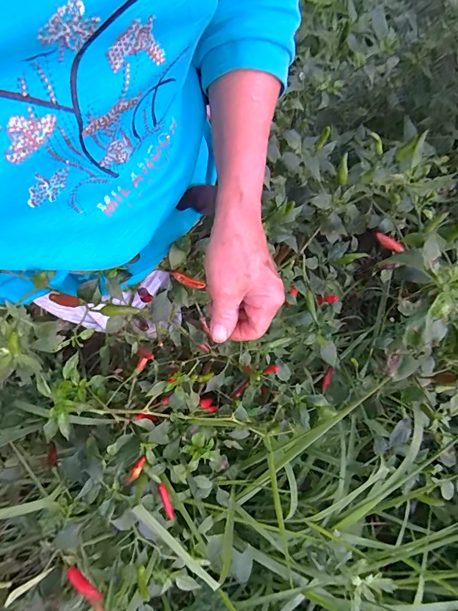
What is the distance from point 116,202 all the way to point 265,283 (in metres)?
0.12

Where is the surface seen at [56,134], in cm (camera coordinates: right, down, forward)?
(-8.8, -8.7, 18.4)

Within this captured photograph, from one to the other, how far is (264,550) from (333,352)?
383mm

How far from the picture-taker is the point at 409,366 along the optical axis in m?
0.24

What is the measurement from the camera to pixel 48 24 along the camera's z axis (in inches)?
5.86

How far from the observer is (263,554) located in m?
0.61

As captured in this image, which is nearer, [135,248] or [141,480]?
[135,248]

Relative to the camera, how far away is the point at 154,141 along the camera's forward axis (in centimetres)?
26.7

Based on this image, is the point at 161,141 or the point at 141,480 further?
the point at 141,480

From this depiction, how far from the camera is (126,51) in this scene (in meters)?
0.19

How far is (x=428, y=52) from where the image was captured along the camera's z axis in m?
0.67

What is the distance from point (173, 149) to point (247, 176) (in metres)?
0.07

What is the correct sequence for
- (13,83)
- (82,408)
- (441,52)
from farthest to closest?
(441,52)
(82,408)
(13,83)

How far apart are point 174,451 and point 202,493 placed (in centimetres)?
9.8

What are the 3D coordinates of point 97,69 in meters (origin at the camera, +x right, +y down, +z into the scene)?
(-0.067, -0.120, 0.183)

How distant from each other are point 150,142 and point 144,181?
28 mm

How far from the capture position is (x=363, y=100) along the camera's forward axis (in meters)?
0.81

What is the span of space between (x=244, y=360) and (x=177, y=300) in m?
0.11

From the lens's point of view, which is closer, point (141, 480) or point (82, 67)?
point (82, 67)

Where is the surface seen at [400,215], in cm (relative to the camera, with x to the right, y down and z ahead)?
(21.3, -11.1, 44.6)

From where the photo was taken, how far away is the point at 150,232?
11.94 inches

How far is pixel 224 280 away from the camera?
26.3 centimetres

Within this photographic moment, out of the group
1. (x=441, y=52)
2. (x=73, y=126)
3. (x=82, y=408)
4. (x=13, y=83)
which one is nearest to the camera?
(x=13, y=83)
